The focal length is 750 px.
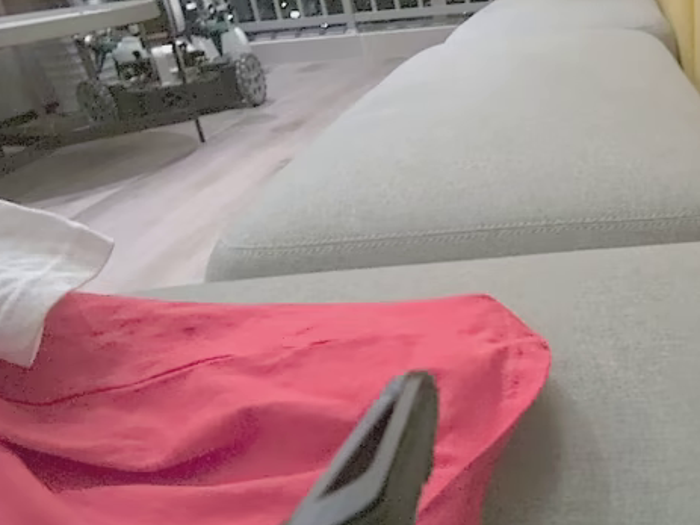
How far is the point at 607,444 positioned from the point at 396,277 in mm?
239

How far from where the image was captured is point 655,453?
0.267 meters

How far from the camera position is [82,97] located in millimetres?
3256

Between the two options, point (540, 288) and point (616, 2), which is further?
point (616, 2)

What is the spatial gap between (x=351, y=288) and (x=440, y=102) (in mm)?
567

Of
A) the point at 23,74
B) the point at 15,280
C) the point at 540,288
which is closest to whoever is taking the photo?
the point at 15,280

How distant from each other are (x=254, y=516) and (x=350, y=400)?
2.06 inches

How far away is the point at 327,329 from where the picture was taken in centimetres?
33.8

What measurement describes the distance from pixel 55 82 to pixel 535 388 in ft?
12.281

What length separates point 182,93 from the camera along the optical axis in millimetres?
3097

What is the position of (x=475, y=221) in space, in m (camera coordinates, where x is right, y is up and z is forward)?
(0.110, 0.038, 0.673)

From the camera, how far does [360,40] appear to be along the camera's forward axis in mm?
4121

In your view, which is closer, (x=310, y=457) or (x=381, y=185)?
(x=310, y=457)

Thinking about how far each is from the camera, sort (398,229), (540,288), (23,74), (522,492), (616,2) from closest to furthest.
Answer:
1. (522,492)
2. (540,288)
3. (398,229)
4. (616,2)
5. (23,74)

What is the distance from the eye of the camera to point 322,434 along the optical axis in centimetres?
28.5

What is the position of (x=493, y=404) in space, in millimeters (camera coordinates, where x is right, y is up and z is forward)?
(51, -52, 267)

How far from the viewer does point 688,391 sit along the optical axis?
0.294 m

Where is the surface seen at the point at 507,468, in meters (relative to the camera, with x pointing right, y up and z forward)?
(0.059, -0.080, 0.283)

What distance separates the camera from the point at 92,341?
367 millimetres

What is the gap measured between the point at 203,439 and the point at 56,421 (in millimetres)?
64

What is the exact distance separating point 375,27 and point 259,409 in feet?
13.597

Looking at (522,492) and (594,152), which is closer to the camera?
(522,492)

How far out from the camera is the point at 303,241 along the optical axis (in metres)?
0.723
